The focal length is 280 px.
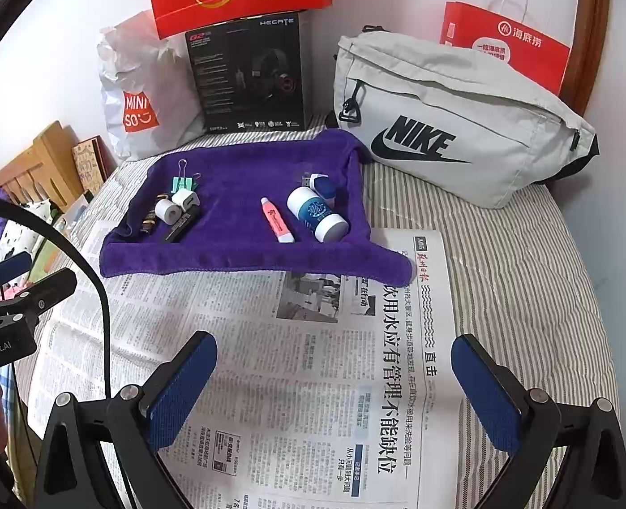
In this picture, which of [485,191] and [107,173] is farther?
[107,173]

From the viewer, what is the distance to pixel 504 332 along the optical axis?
230mm

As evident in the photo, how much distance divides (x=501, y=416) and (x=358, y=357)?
0.179 meters

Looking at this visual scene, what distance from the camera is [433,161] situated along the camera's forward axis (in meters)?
0.334

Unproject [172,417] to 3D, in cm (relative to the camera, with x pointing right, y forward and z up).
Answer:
(-4.6, 6.9, -5.1)

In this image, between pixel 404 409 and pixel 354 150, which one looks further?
pixel 354 150

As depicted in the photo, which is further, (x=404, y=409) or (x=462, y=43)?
(x=462, y=43)

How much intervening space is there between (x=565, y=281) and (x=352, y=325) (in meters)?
0.302

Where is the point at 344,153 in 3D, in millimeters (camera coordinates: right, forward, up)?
(44, 375, 144)

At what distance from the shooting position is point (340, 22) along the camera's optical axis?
1.218 ft

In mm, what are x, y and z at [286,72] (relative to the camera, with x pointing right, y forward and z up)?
(-51, 394, 308)

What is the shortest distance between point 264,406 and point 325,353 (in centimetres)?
7.3

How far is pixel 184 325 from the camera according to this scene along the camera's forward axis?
263 mm

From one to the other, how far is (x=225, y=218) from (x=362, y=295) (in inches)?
7.97

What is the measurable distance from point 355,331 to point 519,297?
0.654 feet

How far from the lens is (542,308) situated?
23.7 centimetres

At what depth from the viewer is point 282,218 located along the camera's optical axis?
340 mm

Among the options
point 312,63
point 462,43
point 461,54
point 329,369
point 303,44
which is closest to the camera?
point 329,369

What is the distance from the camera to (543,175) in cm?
26.9

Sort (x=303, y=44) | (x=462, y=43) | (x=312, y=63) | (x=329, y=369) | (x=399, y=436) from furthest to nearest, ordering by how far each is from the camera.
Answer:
(x=312, y=63)
(x=303, y=44)
(x=462, y=43)
(x=329, y=369)
(x=399, y=436)

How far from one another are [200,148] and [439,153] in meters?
0.372

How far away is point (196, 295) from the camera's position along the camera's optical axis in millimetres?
286

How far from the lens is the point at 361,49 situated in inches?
11.95
